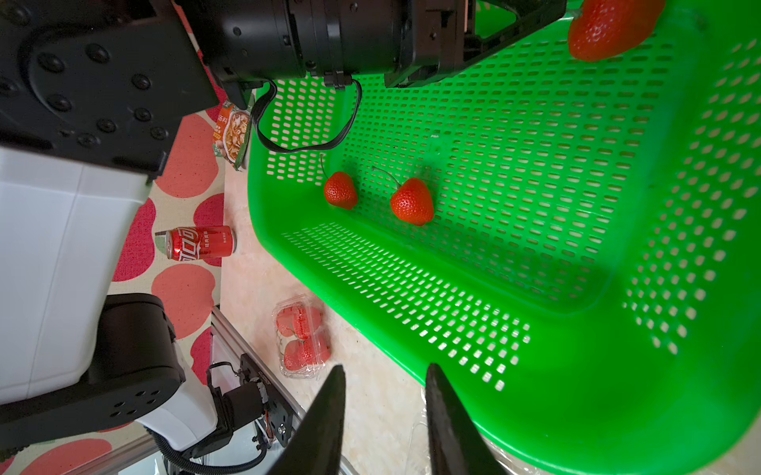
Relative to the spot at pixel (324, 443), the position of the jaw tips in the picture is higher.
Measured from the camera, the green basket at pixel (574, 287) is 18.9 cm away.
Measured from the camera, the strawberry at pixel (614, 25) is 15.1 cm away.
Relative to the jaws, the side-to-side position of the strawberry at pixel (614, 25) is 13.2 cm to the right.
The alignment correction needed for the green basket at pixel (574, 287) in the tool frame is 13.7 cm to the right and 2.9 cm down.
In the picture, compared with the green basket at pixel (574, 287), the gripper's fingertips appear lower.
